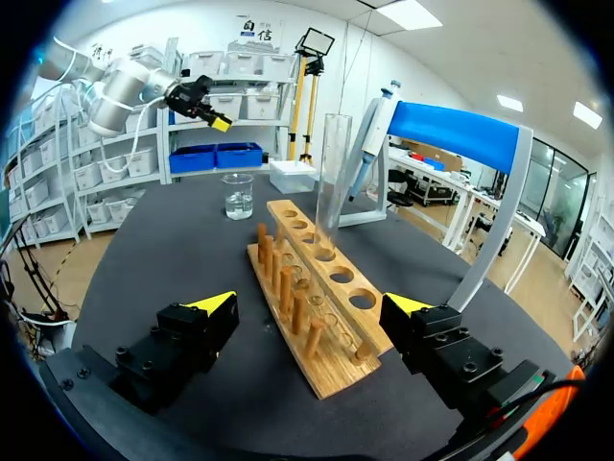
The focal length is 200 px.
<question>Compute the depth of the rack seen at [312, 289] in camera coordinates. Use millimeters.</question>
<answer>Approximately 242 mm.</answer>
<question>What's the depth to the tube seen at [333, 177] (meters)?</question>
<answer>Approximately 0.156 m.</answer>
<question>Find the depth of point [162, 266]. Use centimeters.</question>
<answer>Approximately 25.0 cm.</answer>
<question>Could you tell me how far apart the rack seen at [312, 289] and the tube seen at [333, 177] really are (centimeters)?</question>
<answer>Approximately 14.6 cm.</answer>
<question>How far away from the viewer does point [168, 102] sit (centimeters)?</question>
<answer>Approximately 33.9 cm.</answer>
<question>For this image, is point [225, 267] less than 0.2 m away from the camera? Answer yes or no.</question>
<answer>No.</answer>
